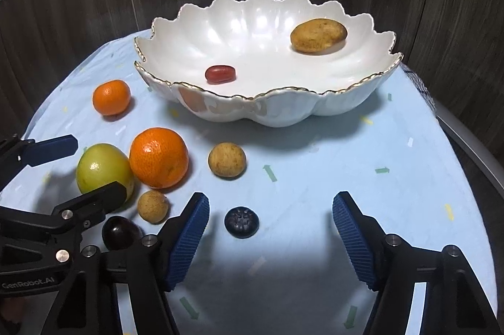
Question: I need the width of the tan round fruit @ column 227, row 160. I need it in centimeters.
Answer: 2.8 centimeters

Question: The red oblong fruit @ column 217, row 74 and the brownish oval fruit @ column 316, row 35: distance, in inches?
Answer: 5.4 inches

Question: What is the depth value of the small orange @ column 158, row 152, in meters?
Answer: 0.135 meters

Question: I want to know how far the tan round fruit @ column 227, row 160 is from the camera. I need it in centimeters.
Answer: 15.4 centimeters

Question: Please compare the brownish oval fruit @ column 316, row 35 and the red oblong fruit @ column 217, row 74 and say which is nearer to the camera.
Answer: the red oblong fruit

